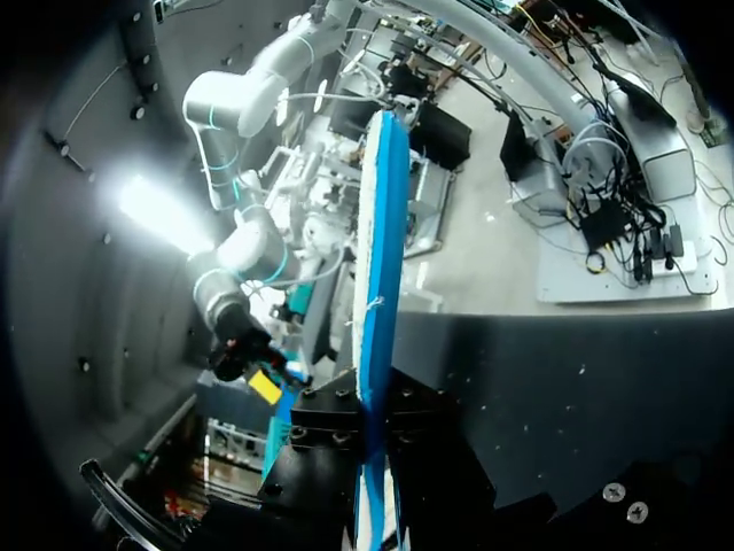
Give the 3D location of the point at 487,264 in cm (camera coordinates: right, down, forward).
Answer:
(64.3, -10.2, 126.6)

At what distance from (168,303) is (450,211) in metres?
4.509

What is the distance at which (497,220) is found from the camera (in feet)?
4.208

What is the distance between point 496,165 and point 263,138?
4.615 meters

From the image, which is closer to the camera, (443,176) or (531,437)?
(531,437)

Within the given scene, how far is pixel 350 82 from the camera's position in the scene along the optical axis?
386.6cm

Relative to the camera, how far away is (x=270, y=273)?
448 millimetres

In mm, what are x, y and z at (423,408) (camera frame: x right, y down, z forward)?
(18, 44, 76)

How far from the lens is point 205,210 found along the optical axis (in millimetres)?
3281

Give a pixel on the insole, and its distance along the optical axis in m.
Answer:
(379, 286), 0.075 m

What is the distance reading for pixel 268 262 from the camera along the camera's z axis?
0.432m

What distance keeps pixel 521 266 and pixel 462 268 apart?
488 millimetres

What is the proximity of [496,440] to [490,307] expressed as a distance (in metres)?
1.107

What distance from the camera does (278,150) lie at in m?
1.775

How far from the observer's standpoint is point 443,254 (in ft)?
5.806

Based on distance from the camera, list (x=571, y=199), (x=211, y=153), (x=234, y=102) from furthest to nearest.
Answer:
(x=571, y=199)
(x=211, y=153)
(x=234, y=102)

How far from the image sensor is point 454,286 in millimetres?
1516

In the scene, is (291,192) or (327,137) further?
(327,137)
